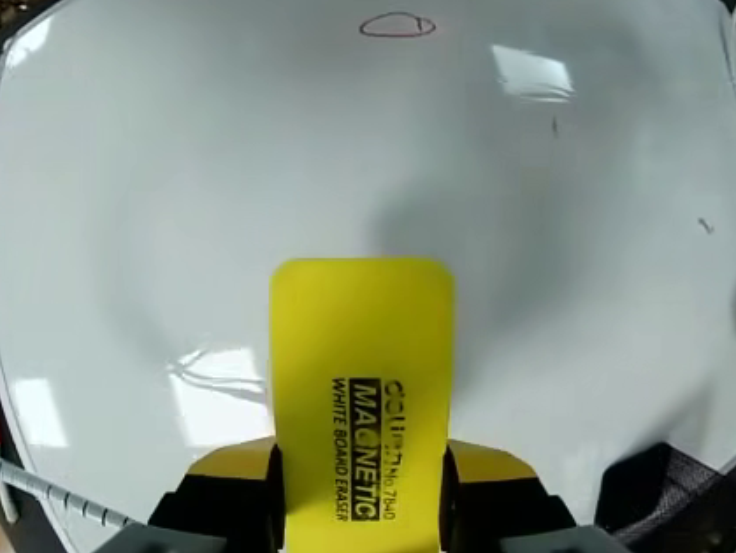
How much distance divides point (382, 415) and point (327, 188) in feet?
0.443

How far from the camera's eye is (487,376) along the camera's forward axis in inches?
7.68

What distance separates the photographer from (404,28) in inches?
7.62

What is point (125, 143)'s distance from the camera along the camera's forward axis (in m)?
0.187

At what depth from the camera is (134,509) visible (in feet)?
0.610

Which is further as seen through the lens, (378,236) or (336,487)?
(378,236)

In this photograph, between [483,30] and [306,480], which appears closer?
[306,480]

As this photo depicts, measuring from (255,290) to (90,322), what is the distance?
0.387 feet

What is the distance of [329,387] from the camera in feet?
0.284

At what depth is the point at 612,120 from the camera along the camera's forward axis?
0.652ft

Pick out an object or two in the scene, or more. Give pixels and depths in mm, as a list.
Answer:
- eraser (362,401): 87 mm

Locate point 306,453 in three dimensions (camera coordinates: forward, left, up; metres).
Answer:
(0.086, 0.016, -0.045)

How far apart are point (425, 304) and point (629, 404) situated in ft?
0.713

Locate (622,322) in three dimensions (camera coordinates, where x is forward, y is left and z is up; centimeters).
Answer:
(19.9, -16.6, -2.9)

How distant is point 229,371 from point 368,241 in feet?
0.341

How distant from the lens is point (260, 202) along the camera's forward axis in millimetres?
191

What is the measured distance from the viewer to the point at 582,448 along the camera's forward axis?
198 millimetres
